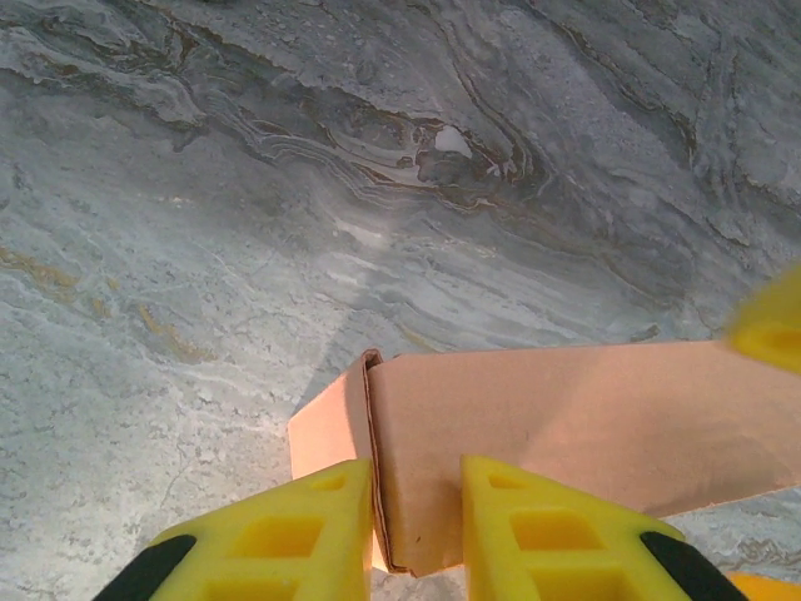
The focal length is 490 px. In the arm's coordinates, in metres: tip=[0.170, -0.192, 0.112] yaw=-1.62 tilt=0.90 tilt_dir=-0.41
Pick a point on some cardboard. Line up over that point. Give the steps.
Cardboard: pixel (663, 428)
Where the gripper would land: (413, 486)
Error right in the image ~ 0.065 m
Error up in the image ~ 0.013 m
Image right, in the arm's axes = (cos(yaw), sin(yaw)) = (cos(-1.62), sin(-1.62)) = (-0.049, -0.999)
Image up, in the arm's axes = (-sin(yaw), cos(yaw)) = (0.999, -0.049)
Move = error right * image right + error up * image up = 0.065 * (-0.049, -0.999) + 0.013 * (0.999, -0.049) = (0.010, -0.066) m
Target = tip + move = (0.170, -0.192) + (0.010, -0.066) = (0.180, -0.258) m
Distance to move = sqrt(0.010**2 + (-0.066)**2) = 0.067 m
Lined up before the move (within 0.02 m)? 0.067 >= 0.02, so no
